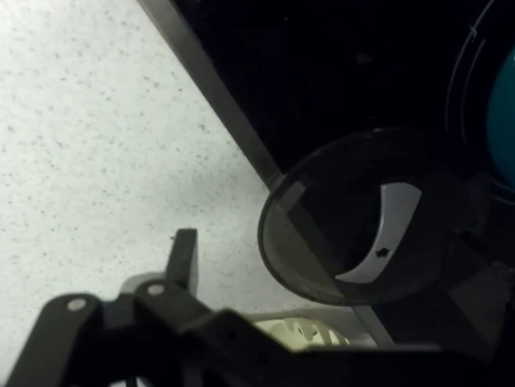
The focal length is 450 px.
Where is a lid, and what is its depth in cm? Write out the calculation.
Location: (372, 203)
Endpoints: (265, 261), (465, 179)
Span in pixels = √((465 − 265)² + (261 − 179)²) = 216 px
True span ≈ 10.2 cm
Depth = focal length × true span / span in pixels = 450 × 10.2 / 216 = 21.2 cm
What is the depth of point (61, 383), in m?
0.084
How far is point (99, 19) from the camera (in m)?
0.164
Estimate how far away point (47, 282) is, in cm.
25.0
